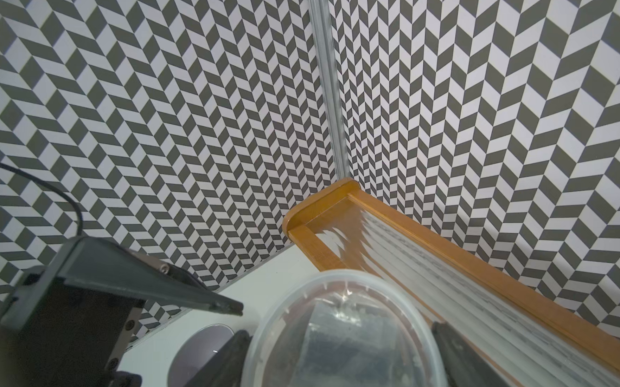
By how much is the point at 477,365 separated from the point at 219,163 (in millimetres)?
540

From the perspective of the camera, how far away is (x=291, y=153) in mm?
616

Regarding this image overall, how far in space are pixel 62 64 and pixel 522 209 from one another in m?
0.686

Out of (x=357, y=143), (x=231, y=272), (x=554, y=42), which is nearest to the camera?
(x=554, y=42)

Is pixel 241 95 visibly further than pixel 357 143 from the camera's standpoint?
No

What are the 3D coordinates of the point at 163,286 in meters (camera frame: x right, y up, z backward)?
(-0.070, -0.042, -0.116)

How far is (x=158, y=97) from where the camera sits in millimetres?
431

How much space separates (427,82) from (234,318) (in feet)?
1.844

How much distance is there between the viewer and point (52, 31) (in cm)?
34.7

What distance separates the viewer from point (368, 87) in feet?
1.565

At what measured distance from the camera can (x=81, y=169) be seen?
0.423 metres

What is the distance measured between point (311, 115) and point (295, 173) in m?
0.148

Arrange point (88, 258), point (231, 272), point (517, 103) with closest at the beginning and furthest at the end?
1. point (88, 258)
2. point (517, 103)
3. point (231, 272)

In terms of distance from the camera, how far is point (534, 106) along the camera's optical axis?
0.866 feet

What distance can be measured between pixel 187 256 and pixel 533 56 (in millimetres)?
688

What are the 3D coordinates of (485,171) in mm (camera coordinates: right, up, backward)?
(264, 30, -342)

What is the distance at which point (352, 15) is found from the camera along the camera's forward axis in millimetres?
438

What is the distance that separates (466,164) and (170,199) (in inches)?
22.16

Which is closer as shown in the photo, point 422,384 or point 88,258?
point 422,384

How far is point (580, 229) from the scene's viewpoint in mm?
270

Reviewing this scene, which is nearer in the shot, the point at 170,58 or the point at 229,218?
the point at 170,58

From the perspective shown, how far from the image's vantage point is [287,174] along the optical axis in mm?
636

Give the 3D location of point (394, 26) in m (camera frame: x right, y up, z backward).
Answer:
(0.135, 0.249, -0.375)
